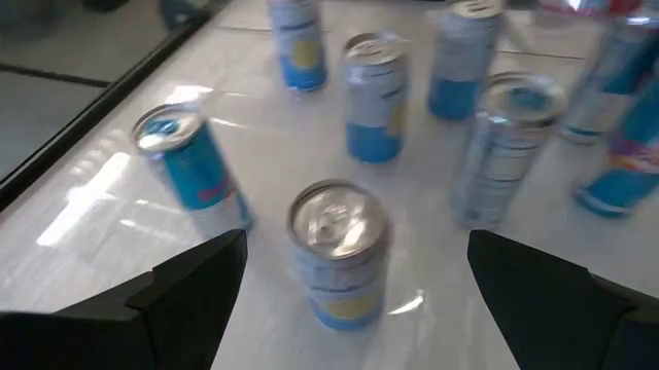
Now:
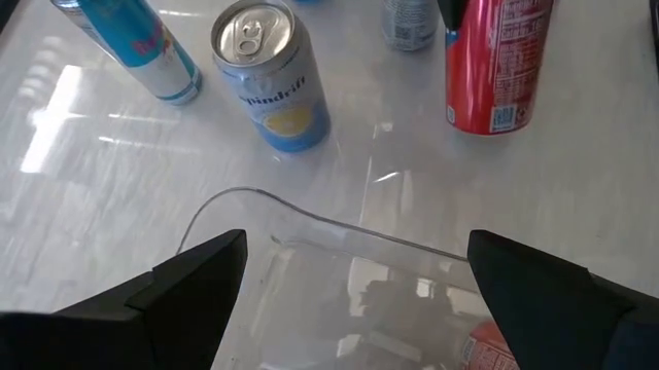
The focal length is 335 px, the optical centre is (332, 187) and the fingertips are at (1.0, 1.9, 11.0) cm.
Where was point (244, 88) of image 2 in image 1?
[313, 277]
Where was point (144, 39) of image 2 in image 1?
[211, 188]
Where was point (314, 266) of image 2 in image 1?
out of view
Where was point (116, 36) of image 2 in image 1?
[187, 184]
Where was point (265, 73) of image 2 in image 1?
[341, 267]
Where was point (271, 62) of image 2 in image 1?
[351, 258]
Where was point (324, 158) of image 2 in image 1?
[374, 341]
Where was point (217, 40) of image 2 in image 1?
[294, 216]
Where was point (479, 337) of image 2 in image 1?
out of view
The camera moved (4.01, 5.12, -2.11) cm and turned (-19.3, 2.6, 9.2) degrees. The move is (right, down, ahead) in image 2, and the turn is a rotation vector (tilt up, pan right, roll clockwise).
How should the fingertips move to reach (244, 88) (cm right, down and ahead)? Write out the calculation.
In image 1: (313, 277)
Lens distortion: small
Corrected for the turn = (313, 277) rotated by (19.3, -2.6, -9.2) degrees = (304, 166)
Disparity in y = 166 − 88 = 78 px
Pixels from centre = 166 − 187 = -21 px
Depth = (focal length × move down − pixels from centre × move ahead) ÷ disparity = (335 × 5.12 − (-21) × (-2.11)) ÷ 78 = (1715.2 − 44.31) ÷ 78 = 1670.89 ÷ 78 = 21.4 cm
Right of the camera = (x − centre x) × depth ÷ focal length = (244 − 332) × 21.4 ÷ 335 = -5.6 cm
Down from the camera = (y − centre y) × depth ÷ focal length = (88 − 187) × 21.4 ÷ 335 = -6.3 cm
From the fingertips = (right, down, depth) − fingertips = (-5.6, -6.3, 21.4) − (1.0, 1.9, 11.0) = (-6.6, -8.2, 10.4) cm
Is that point where the fingertips would close? no
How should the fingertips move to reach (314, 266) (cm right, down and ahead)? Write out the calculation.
In image 1: out of view, so can't triangulate
Estimated depth ≈ 28.3 cm
Right of the camera = (x − centre x) × depth ÷ focal length = (314 − 332) × 28.3 ÷ 335 = -1.5 cm
Down from the camera = (y − centre y) × depth ÷ focal length = (266 − 187) × 28.3 ÷ 335 = 6.7 cm
From the fingertips = (right, down, depth) − fingertips = (-1.5, 6.7, 28.3) − (1.0, 1.9, 11.0) = (-2.5, 4.8, 17.3) cm
Is that point where the fingertips would close? no
